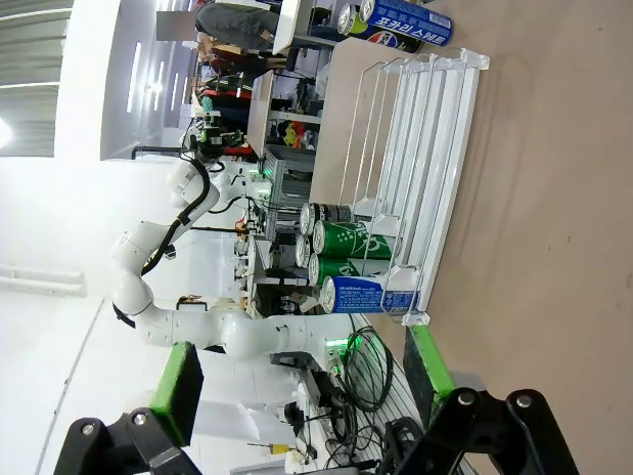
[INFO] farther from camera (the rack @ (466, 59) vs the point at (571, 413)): rack @ (466, 59)
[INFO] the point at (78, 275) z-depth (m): 3.81
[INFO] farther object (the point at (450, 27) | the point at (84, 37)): point at (84, 37)
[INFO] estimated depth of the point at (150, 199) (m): 3.91
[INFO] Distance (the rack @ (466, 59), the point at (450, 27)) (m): 0.11
